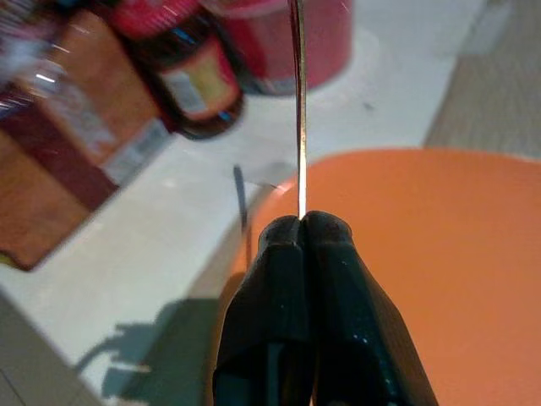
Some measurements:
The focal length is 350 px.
The photo places pixel x=445, y=121 at a depth of 9.3 inches.
Measured from the camera, pixel x=134, y=90 is 9.8 inches away.
The range from the camera to pixel x=516, y=137 is 8.3 inches.
